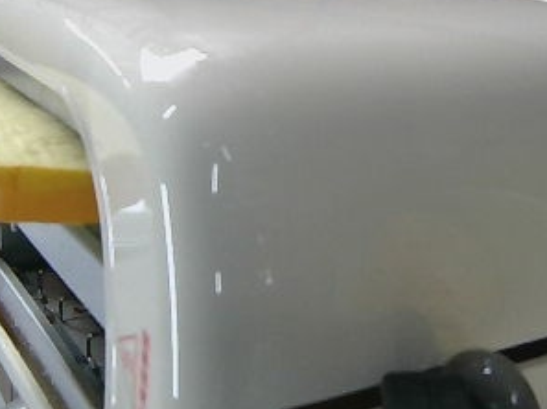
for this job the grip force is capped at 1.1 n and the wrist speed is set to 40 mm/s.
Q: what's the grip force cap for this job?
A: 1.1 n
Q: Is the distance from the camera to the spot at pixel (266, 8) greater than the distance to the grey lever knob at (487, 387)?
A: yes
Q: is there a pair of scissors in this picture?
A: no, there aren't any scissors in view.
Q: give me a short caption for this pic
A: close-up of a glossy pale appliance corner
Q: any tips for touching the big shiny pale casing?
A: go gently, it could be slippery
Q: Between the spot at pixel (540, 277) and the grey lever knob at (487, 387), what's the distance? (Unit: mm) Leave out the unit.
A: 31
Q: What's the as-the-crow-flies distance from the spot at pixel (490, 164) to the spot at pixel (126, 190)? (Unit: mm) Leave out the unit.
A: 72
